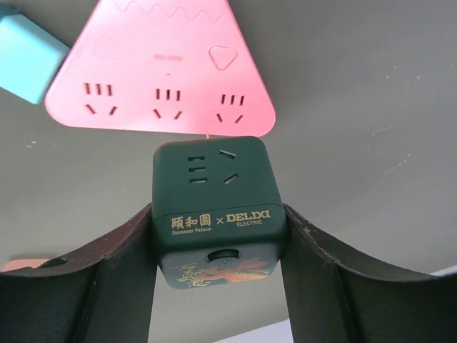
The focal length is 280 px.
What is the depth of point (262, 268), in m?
0.13
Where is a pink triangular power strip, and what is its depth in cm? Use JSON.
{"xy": [164, 66], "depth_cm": 16.4}
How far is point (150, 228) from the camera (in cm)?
12.0
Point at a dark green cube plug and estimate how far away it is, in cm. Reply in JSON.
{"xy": [219, 225], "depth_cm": 11.4}
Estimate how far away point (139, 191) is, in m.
0.25
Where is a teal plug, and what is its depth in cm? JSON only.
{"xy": [32, 55], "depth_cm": 16.2}
